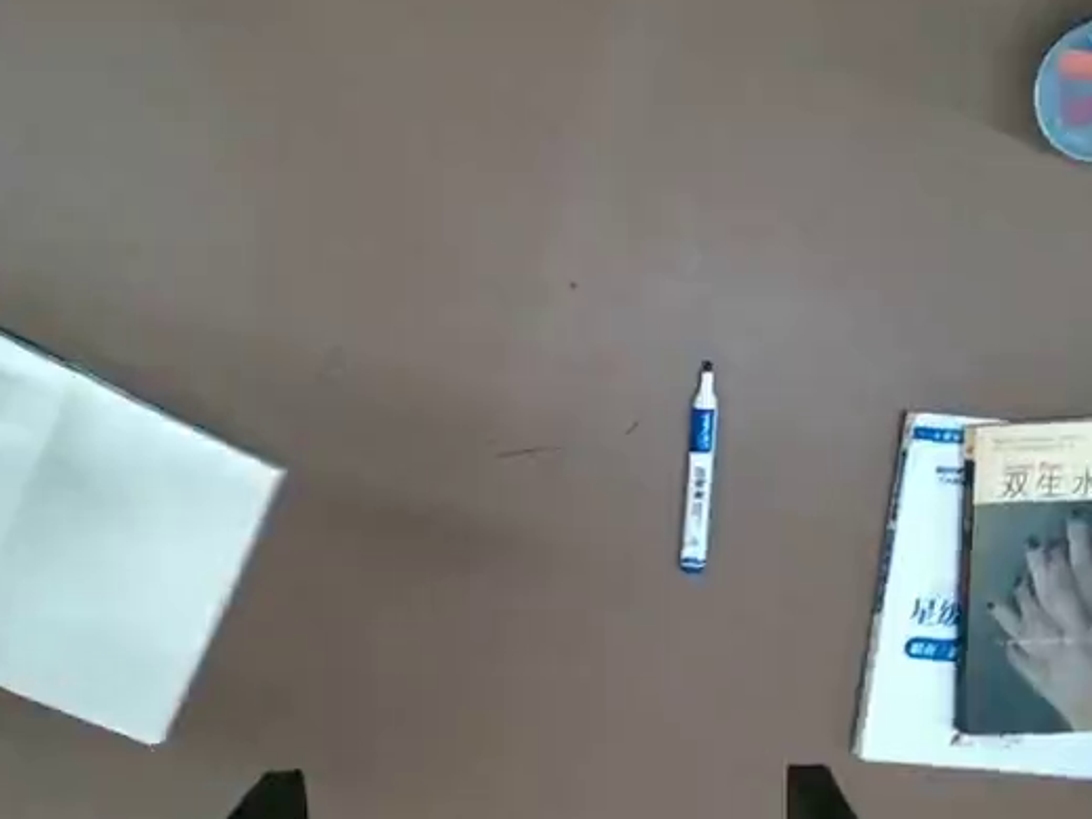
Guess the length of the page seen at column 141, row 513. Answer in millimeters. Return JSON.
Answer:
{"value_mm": 208}
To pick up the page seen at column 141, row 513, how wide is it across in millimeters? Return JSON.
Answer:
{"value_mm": 139}
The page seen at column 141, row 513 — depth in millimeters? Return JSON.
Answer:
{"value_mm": 516}
